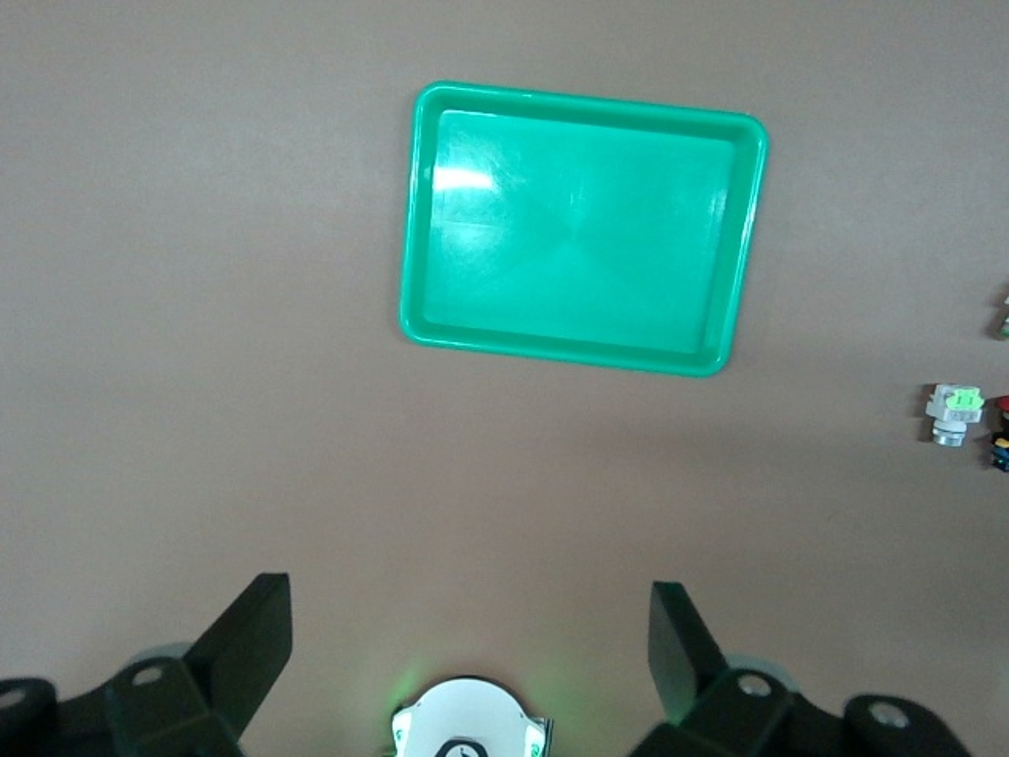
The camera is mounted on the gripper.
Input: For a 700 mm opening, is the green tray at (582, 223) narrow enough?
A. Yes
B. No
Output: A. Yes
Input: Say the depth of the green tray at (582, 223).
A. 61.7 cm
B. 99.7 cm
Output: A. 61.7 cm
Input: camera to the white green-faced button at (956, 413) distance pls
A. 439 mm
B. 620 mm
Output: B. 620 mm
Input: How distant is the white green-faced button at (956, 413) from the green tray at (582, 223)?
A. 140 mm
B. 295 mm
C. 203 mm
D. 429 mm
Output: D. 429 mm
